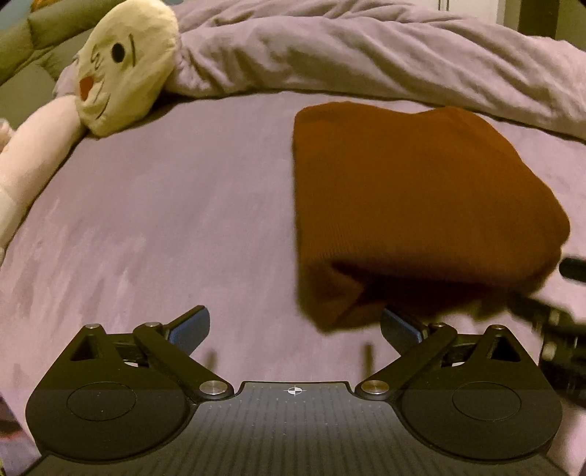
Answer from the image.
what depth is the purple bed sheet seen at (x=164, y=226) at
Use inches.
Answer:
10 inches from the camera.
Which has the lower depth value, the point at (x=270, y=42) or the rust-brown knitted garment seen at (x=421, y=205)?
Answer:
That's the rust-brown knitted garment seen at (x=421, y=205).
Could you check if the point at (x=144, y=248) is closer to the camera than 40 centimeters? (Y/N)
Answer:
Y
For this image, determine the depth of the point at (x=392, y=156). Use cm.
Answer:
About 20 centimeters from the camera.
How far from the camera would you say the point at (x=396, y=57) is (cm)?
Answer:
32 centimeters or so.
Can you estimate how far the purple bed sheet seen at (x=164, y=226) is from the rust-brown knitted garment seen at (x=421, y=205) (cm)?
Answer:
roughly 23 centimeters
